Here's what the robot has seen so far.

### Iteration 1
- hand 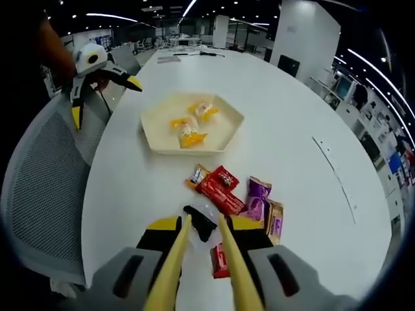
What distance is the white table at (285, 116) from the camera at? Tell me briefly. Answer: Roughly 37.0 cm from the viewpoint.
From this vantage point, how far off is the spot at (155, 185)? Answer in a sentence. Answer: It's roughly 20.3 cm from the lens.
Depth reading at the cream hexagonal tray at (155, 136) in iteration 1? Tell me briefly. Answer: 25.9 cm or so.

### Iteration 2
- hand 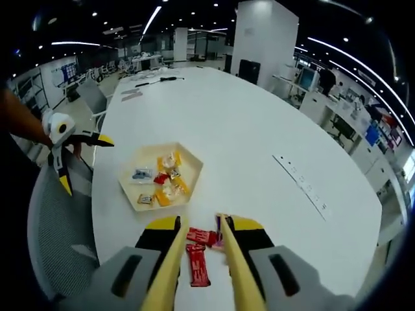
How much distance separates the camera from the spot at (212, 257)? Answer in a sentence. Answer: The spot at (212, 257) sits about 21.6 cm away.
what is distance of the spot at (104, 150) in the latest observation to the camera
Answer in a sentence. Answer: It's roughly 39.5 cm from the lens.

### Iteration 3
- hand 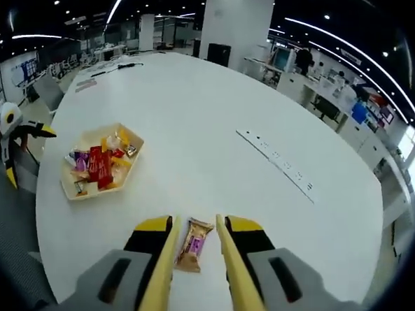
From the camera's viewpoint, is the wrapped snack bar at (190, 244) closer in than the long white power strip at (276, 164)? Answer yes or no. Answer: yes
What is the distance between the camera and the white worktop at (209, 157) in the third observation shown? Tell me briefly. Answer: Looks like 32.9 cm.
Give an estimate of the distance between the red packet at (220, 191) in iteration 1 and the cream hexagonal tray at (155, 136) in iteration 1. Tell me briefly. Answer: Roughly 16.6 cm.

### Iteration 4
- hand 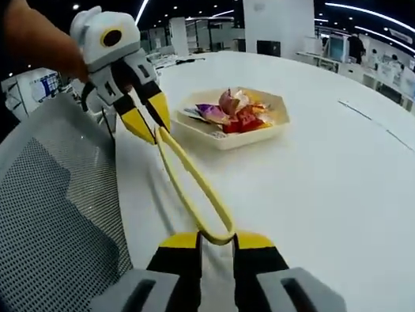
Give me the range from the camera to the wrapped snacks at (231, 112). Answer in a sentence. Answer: It's 27.2 cm away.
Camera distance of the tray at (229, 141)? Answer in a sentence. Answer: That's 21.2 cm.
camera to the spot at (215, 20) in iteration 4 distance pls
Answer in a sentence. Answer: It's roughly 449.0 cm from the lens.
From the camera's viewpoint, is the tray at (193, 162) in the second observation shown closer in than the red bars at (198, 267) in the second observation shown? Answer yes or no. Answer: no
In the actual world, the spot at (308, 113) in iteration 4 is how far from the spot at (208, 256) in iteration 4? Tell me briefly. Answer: About 33.7 cm.
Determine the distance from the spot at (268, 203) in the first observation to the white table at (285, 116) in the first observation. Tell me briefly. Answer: Around 31.9 cm.
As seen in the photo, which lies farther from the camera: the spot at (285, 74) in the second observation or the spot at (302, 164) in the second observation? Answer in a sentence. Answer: I'd go with the spot at (285, 74) in the second observation.
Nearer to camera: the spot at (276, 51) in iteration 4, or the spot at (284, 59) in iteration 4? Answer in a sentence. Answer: The spot at (284, 59) in iteration 4 is closer.
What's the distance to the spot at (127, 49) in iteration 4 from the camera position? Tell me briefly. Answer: 16.3 cm.
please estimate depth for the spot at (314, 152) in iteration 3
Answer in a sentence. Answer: It's 41.0 cm away.
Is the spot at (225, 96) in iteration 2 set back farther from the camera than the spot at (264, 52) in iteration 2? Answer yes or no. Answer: no
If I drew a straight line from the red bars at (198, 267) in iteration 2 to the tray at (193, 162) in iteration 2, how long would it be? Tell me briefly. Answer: roughly 25.4 cm
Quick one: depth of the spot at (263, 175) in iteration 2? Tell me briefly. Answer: About 36.9 cm from the camera.
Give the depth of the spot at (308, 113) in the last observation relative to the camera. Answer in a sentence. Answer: The depth is 30.9 cm.
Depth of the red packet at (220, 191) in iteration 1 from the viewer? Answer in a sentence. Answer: It's about 18.9 cm away.
